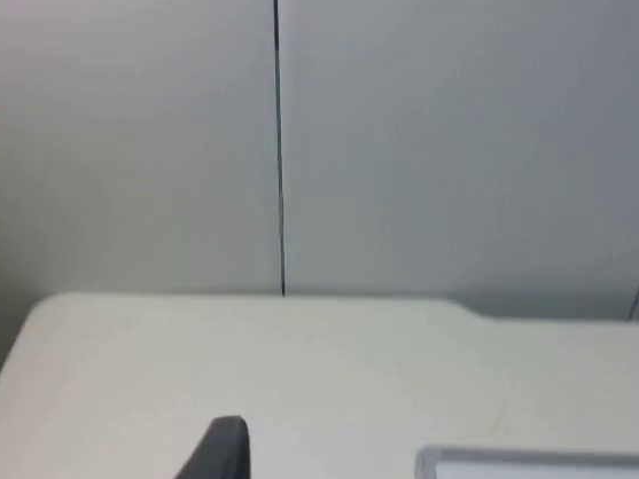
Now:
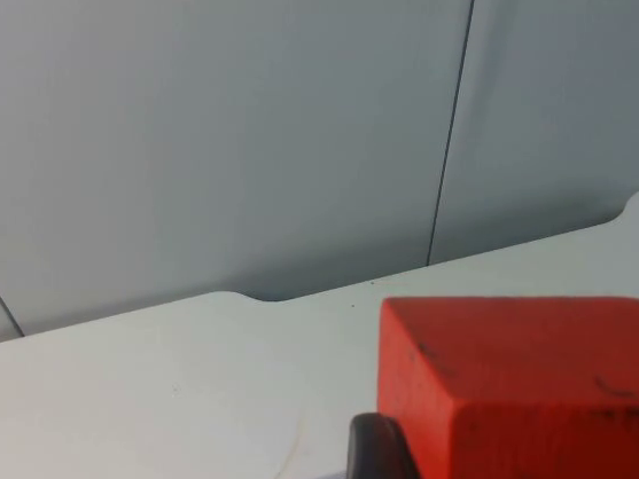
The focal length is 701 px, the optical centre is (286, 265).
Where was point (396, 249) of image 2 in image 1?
[604, 303]
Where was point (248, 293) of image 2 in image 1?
[465, 311]
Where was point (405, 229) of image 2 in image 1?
[617, 286]
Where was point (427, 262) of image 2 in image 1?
[629, 325]
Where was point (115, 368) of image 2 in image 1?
[354, 333]
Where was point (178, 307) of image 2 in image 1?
[409, 304]
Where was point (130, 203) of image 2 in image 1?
[404, 204]
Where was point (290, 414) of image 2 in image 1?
[497, 396]
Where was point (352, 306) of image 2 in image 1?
[560, 334]
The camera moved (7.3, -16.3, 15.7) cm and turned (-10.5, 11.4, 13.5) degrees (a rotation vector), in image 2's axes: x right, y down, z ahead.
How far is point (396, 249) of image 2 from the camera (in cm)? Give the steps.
Same point in image 1: (604, 303)
Lens distortion: small
With the camera's turn undone = (604, 303) rotated by (10.5, -11.4, -13.5) degrees = (438, 121)
Parallax in y = 121 - 249 = -128 px
Pixels from centre = 121 - 265 = -144 px
Depth = (focal length * move down - pixels from centre * move ahead) / parallax = (701 * (-16.3) - (-144) * 15.7) / (-128) = (-11426.3 - (-2260.8)) / (-128) = -9165.5 / (-128) = 71.6 cm
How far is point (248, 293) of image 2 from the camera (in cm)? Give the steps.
Same point in image 1: (465, 311)
Lens distortion: small
With the camera's turn undone = (465, 311) rotated by (10.5, -11.4, -13.5) degrees = (314, 157)
Parallax in y = 157 - 293 = -136 px
Pixels from centre = 157 - 265 = -108 px
Depth = (focal length * move down - pixels from centre * move ahead) / parallax = (701 * (-16.3) - (-108) * 15.7) / (-136) = (-11426.3 - (-1695.6)) / (-136) = -9730.7 / (-136) = 71.5 cm
